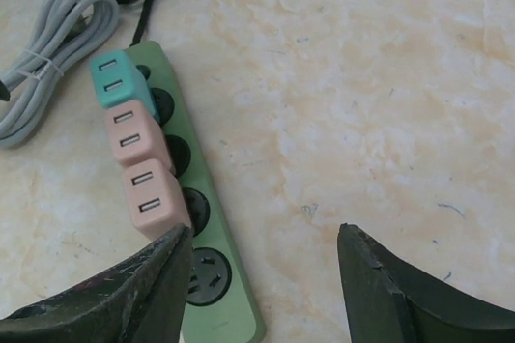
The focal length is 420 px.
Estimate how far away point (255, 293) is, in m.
0.285
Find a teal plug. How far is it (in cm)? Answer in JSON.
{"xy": [120, 83], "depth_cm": 26.8}
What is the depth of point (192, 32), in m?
0.378
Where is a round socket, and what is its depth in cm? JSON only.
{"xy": [211, 276], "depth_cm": 26.0}
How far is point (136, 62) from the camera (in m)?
0.333
